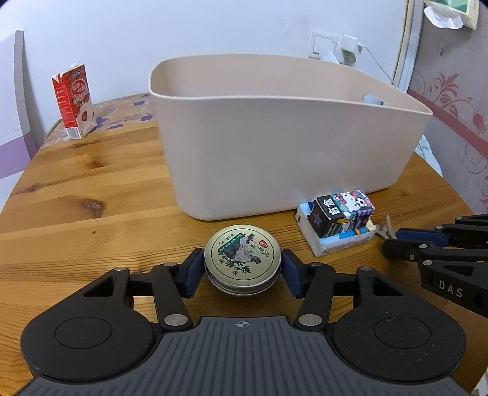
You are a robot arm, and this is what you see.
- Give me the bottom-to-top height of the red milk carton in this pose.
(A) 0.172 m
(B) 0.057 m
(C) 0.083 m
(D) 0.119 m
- (D)
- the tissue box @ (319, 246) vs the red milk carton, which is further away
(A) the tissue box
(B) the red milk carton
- (B)
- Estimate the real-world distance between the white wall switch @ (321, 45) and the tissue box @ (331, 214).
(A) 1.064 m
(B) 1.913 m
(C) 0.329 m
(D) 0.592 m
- (D)
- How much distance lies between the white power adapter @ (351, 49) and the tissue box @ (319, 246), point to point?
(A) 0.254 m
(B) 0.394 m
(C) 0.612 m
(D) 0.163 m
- (C)
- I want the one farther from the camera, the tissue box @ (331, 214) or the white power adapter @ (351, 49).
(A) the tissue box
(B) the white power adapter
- (B)
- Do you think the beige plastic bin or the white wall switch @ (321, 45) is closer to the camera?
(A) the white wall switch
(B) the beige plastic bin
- (B)
